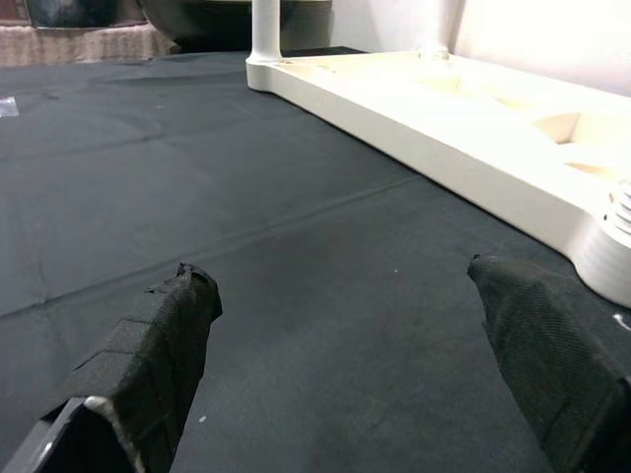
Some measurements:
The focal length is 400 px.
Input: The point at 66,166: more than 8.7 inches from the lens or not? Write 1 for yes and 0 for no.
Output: 1
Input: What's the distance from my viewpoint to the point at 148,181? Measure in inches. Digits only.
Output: 11.7
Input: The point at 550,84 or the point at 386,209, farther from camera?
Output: point at 550,84
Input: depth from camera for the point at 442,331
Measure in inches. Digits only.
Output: 7.5
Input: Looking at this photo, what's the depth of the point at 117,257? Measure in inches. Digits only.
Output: 8.6
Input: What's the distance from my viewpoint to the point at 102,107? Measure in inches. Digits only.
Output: 17.0
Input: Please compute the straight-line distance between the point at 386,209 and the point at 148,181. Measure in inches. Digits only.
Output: 6.9
